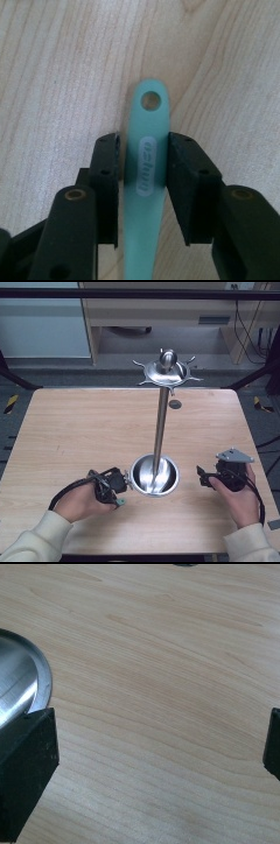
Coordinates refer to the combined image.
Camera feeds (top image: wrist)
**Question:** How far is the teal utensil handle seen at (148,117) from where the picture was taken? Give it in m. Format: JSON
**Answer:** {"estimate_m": 0.090}

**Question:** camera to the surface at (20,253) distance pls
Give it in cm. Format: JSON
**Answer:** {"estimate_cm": 6.0}

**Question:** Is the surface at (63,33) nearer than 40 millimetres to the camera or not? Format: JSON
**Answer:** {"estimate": false}

